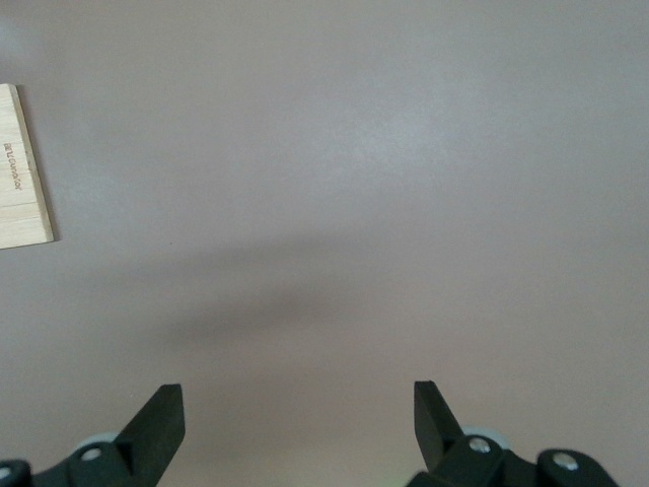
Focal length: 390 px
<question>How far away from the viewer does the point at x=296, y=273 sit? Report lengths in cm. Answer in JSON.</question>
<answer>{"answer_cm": 62.2}</answer>
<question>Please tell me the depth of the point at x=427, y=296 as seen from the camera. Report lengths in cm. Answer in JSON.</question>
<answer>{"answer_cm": 62.3}</answer>
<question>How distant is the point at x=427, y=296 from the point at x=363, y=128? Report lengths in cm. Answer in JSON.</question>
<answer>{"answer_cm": 27.9}</answer>
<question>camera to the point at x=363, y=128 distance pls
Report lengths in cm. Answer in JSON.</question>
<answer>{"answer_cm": 58.6}</answer>
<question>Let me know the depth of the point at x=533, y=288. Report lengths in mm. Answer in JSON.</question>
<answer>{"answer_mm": 617}</answer>
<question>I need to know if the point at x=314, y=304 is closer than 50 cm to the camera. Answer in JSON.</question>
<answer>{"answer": false}</answer>
